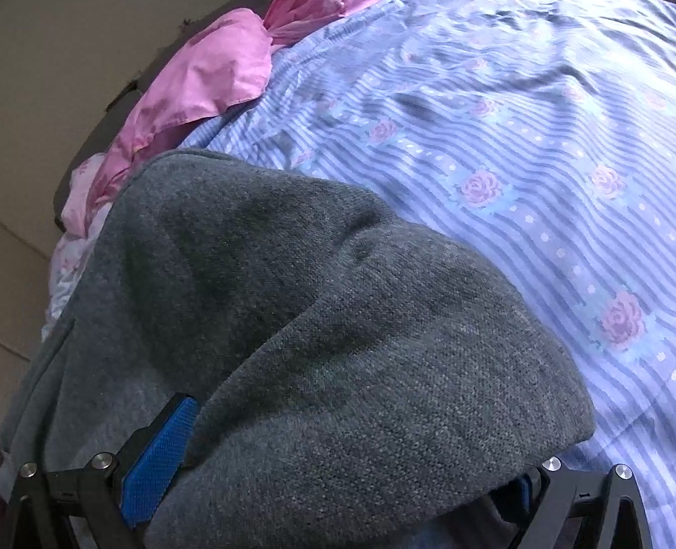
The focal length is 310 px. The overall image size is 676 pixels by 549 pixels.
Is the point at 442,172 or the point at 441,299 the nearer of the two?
the point at 441,299

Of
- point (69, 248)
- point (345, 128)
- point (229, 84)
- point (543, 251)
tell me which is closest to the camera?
point (543, 251)

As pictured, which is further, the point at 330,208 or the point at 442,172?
the point at 442,172

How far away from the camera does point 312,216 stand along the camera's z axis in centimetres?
10.8

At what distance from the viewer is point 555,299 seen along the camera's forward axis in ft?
0.292

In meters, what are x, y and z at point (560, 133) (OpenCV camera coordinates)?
(0.116, -0.076, 0.118)

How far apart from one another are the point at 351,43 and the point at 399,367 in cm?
42.5

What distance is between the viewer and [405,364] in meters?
0.070

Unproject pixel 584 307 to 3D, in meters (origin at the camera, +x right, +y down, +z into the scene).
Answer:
(0.086, 0.009, 0.082)

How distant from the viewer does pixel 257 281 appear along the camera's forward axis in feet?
0.355

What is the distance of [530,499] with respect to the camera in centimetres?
5.2

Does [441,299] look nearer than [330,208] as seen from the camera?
Yes

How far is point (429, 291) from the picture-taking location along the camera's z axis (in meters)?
0.079

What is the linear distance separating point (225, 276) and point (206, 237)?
0.062 feet

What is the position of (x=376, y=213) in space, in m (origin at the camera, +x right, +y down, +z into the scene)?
(0.014, -0.022, 0.111)

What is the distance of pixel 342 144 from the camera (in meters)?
0.202

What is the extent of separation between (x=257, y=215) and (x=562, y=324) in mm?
117

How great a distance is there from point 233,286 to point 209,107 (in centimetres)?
41.2

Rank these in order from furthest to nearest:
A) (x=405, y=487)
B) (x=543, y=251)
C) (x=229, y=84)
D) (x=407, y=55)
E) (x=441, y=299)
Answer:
1. (x=229, y=84)
2. (x=407, y=55)
3. (x=543, y=251)
4. (x=441, y=299)
5. (x=405, y=487)

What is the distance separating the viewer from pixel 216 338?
0.371 ft

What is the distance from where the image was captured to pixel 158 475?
0.216 ft

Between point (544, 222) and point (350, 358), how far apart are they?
0.095m

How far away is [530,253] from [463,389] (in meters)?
0.070
